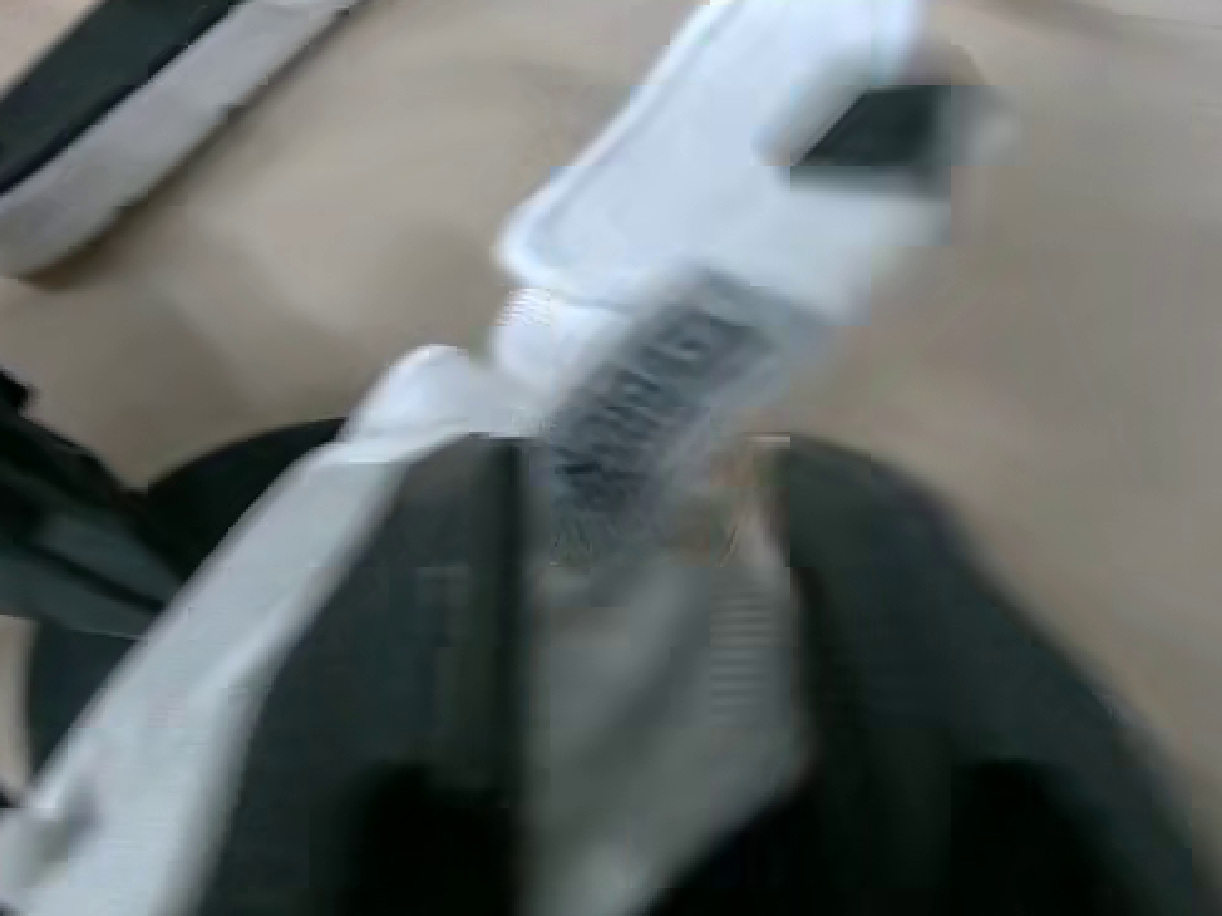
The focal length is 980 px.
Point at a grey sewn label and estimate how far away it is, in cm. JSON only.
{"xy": [713, 352], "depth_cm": 9.9}
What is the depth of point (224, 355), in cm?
23.6
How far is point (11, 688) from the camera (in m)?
0.197
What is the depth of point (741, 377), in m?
0.099
